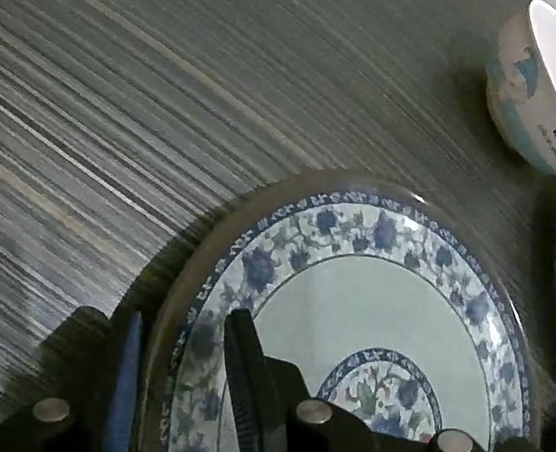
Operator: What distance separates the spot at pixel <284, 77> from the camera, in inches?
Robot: 7.9 in, roughly.
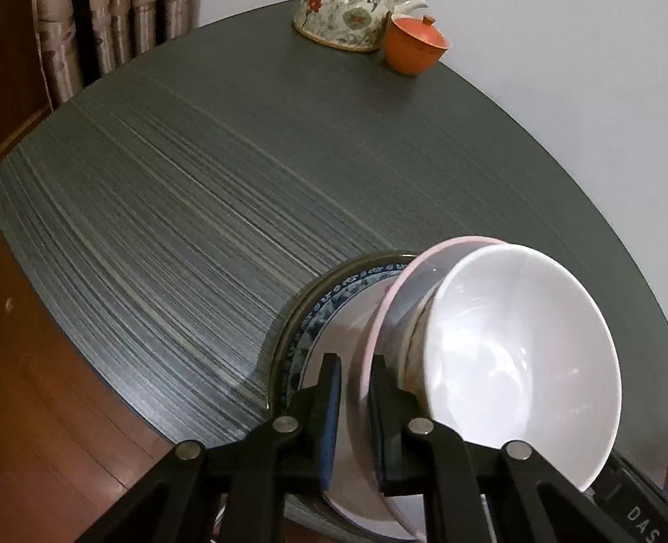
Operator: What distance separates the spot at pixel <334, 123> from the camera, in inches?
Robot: 11.4 in, roughly.
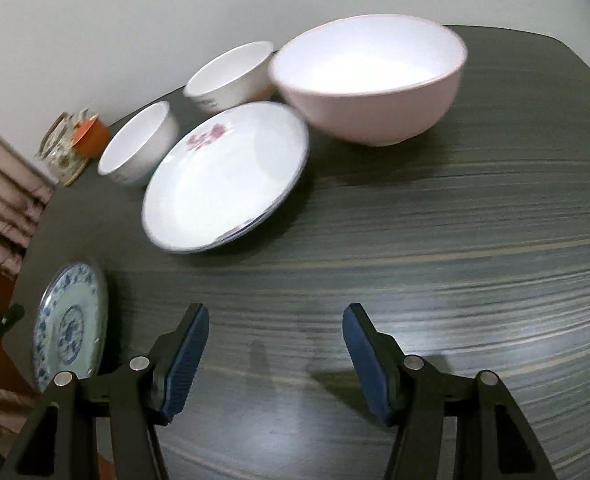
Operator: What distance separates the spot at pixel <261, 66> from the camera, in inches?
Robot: 9.8 in, roughly.
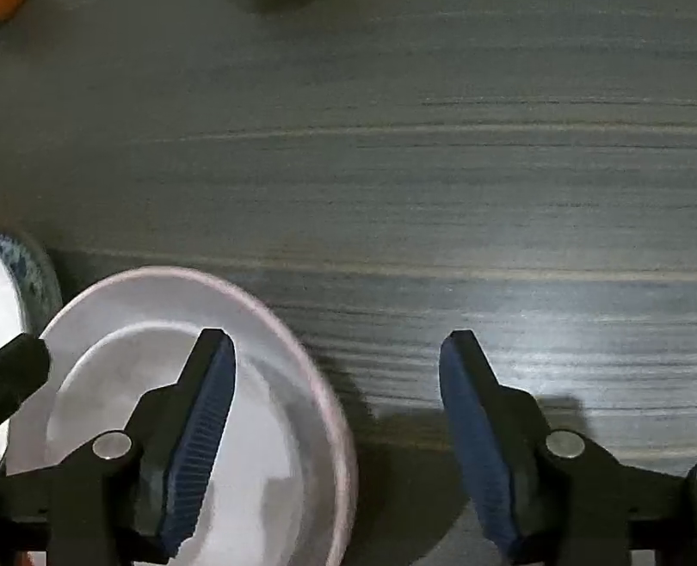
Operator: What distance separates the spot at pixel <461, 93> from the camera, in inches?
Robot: 10.3 in, roughly.
